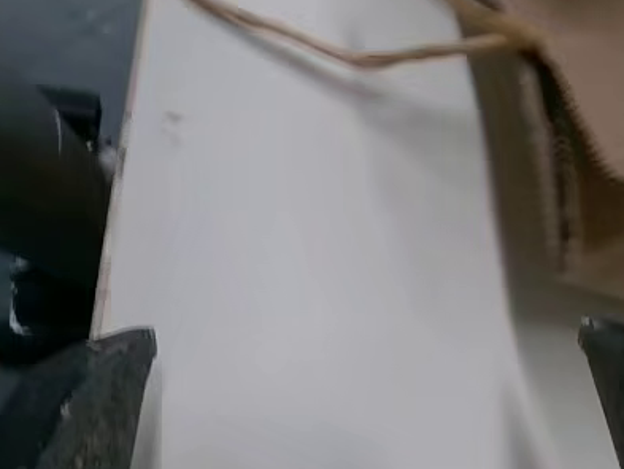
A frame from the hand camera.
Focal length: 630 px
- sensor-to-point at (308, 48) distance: 175 millimetres
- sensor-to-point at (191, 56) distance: 164 millimetres
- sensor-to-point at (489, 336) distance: 138 millimetres
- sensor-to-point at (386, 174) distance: 157 millimetres
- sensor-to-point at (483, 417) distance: 128 millimetres
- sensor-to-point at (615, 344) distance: 92 millimetres
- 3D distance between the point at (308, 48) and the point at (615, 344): 116 millimetres
